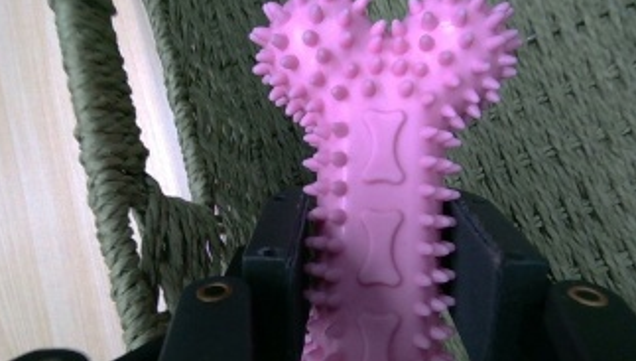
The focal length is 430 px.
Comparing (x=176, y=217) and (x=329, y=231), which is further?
(x=176, y=217)

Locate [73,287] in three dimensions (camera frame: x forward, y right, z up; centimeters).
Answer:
(23.4, -13.2, -5.8)

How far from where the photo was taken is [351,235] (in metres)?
0.07

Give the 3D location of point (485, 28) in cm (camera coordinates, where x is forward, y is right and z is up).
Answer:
(7.6, 3.0, 2.7)

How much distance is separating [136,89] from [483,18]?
0.21 m

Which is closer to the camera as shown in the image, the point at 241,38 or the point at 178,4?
the point at 178,4

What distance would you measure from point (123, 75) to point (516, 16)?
0.551ft

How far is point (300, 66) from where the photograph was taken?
0.262ft

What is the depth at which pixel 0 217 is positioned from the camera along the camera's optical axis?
0.25m

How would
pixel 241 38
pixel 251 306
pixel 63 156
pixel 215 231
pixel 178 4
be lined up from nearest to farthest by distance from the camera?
pixel 251 306 → pixel 215 231 → pixel 178 4 → pixel 241 38 → pixel 63 156

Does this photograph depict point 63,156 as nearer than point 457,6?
No

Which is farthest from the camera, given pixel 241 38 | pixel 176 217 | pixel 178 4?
pixel 241 38

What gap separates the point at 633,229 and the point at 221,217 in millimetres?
164

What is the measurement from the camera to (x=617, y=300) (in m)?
0.06

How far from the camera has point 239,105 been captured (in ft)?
0.69

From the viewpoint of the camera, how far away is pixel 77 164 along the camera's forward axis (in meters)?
0.24

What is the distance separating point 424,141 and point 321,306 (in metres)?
0.04

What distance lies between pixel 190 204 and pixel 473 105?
0.08 m

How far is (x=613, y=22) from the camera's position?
0.18m

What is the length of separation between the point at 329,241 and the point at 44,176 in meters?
0.23

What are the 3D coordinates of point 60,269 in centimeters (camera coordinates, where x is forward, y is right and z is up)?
(23.7, -14.1, -4.9)

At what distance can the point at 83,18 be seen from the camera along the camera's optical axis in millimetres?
104

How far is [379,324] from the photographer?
0.07 meters
